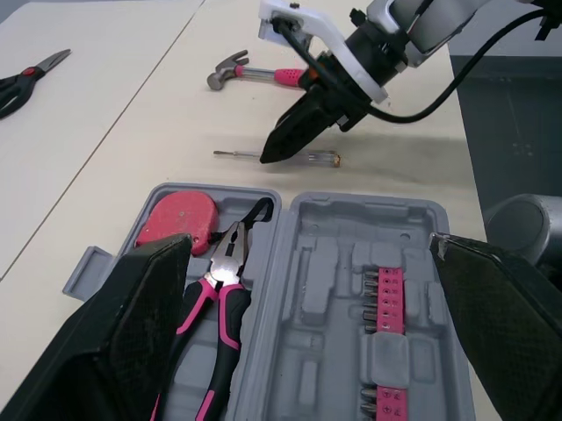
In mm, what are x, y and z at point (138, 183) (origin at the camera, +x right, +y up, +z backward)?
(-146, 28, -345)

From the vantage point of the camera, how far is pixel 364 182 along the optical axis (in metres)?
0.312

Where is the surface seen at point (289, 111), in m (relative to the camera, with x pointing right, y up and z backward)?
(0.005, 0.090, -0.310)

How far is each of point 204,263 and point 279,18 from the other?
0.616ft

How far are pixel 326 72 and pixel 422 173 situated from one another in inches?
5.02

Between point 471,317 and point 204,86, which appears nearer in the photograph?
point 471,317

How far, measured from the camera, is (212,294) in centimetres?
24.6

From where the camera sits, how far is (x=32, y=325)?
260 mm

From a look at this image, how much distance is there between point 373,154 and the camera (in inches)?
13.07

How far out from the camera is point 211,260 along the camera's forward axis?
0.266 meters

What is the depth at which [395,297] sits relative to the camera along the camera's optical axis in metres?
0.231

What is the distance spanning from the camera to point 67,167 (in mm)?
376

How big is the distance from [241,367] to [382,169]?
0.208 m

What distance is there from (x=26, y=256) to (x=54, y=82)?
31.9cm

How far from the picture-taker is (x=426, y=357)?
21.4cm

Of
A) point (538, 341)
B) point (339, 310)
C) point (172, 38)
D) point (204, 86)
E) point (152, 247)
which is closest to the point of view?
point (538, 341)

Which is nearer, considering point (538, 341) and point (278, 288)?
point (538, 341)

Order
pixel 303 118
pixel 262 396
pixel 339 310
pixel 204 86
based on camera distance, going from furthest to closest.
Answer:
pixel 204 86, pixel 303 118, pixel 339 310, pixel 262 396

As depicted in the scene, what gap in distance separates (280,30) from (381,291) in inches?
7.77

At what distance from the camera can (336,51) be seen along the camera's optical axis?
0.250 meters

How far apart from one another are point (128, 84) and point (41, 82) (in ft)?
0.489

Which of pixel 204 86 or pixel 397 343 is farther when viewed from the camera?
pixel 204 86

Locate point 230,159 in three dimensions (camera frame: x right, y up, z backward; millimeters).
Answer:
(-54, 54, -351)
